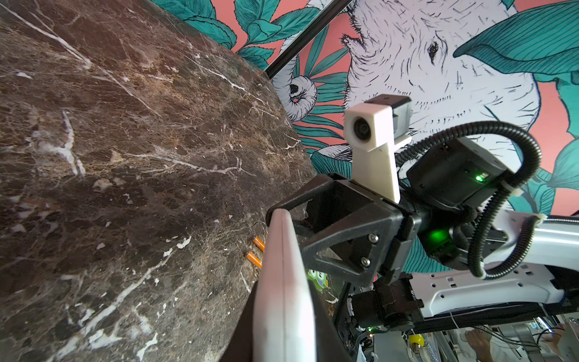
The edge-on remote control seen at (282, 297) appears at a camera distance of 5.3 cm.
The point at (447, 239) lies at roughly 21.6 cm from the camera.
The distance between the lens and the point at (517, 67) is 52.0 cm.
